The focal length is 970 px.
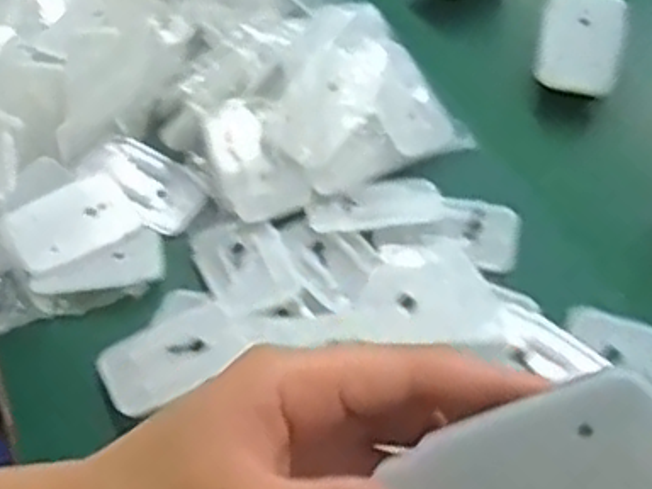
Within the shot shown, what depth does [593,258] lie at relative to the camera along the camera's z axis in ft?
1.701

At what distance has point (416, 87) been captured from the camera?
556mm

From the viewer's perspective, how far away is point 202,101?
0.520m

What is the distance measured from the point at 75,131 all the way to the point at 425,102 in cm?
19.5

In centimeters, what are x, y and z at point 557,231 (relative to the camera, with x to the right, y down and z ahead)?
(11.8, -0.6, 52.6)

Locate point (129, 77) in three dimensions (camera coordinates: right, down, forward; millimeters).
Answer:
(-111, -95, 542)

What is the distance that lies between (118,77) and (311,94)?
0.110 metres

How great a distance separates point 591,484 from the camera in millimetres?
231

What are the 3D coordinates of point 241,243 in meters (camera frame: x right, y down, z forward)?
(-0.044, 0.000, 0.504)

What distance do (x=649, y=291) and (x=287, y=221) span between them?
18.3 cm

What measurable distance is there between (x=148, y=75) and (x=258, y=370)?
0.328 m

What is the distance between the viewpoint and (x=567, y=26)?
22.81 inches

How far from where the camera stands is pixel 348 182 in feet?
1.745

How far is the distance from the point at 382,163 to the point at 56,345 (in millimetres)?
199

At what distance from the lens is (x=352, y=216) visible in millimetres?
514

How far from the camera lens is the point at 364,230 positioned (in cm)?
51.3

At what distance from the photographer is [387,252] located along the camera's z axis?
50.2 centimetres
